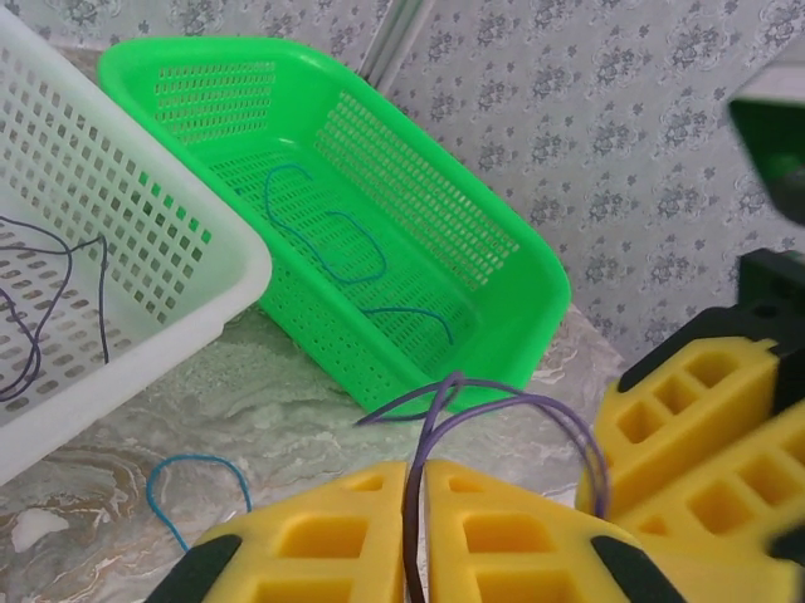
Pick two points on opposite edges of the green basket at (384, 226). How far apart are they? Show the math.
True span ≈ 37.1 cm
Edge pixels: (157, 39), (518, 386)
Span in the image = sqrt((518 - 157)^2 + (386 - 39)^2) = 501 px
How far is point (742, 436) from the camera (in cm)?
13.1
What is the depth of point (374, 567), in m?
0.06
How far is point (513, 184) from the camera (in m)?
0.73
